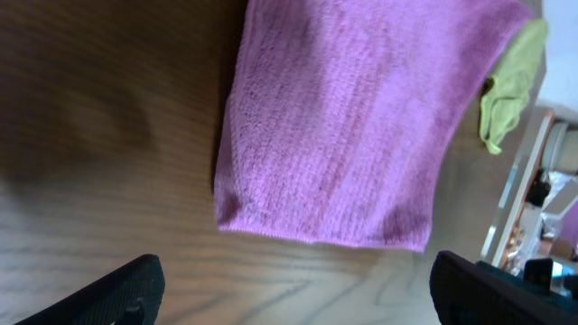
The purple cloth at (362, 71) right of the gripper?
yes
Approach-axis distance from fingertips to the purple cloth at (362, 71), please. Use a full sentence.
The forward distance from the fingertips along the gripper's axis to the purple cloth at (362, 71) is 15.2 cm.
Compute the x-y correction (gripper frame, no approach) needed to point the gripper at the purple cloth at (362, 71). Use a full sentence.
To center the purple cloth at (362, 71) on the tool axis, the gripper moves 5.3 cm to the right and 3.8 cm up.
